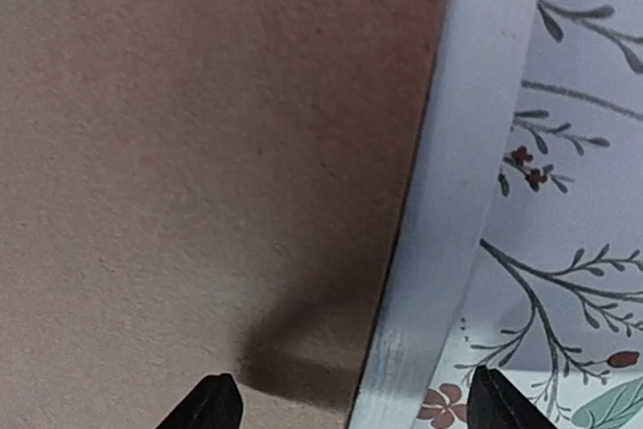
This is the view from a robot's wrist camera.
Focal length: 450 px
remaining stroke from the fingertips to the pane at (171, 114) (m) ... 0.028
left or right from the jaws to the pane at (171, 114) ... left
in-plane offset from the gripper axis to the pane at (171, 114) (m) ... left 0.040; up 0.057
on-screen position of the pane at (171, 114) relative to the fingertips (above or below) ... above
